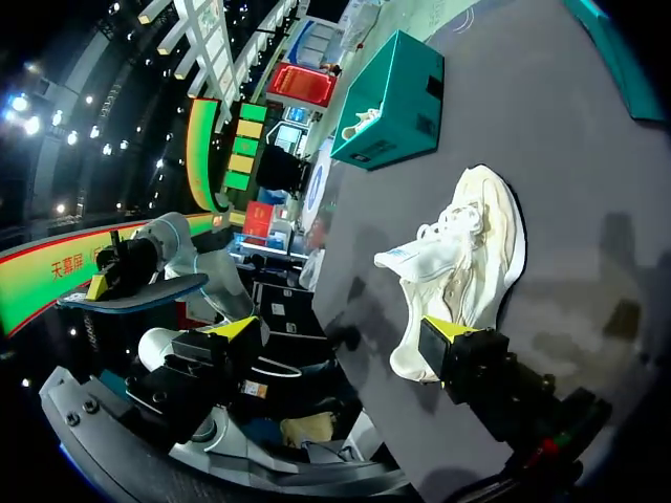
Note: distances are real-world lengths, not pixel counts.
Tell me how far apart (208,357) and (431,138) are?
1.566ft

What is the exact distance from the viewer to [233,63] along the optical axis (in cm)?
545.6

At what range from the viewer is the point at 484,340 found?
6.2cm

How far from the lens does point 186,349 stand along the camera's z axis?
6.1 centimetres

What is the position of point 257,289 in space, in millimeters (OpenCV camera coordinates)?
(-1045, 618, 2634)

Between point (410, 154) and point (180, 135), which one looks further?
point (180, 135)

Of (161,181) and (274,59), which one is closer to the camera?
(161,181)

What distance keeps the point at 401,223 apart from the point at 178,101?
7.684 meters

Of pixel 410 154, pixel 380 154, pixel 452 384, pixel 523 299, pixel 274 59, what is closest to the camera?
pixel 452 384

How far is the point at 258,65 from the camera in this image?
5.946m

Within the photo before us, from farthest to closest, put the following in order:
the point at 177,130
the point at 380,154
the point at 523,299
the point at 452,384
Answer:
the point at 177,130, the point at 380,154, the point at 523,299, the point at 452,384

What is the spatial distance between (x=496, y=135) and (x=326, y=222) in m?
3.899

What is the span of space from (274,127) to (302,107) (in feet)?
3.791

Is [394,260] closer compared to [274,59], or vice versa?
[394,260]

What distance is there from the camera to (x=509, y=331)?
0.196 meters

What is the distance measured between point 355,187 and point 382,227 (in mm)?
308

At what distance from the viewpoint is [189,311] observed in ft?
14.646

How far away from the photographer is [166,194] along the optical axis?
535.6 centimetres

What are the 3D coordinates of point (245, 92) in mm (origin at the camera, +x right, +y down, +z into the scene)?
(-3394, -5337, 6196)

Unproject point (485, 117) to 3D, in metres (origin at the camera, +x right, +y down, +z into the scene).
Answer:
(0.249, -0.210, 0.276)

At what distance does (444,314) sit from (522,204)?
0.181 meters

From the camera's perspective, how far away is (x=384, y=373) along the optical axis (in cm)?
40.6

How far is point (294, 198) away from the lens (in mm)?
6466
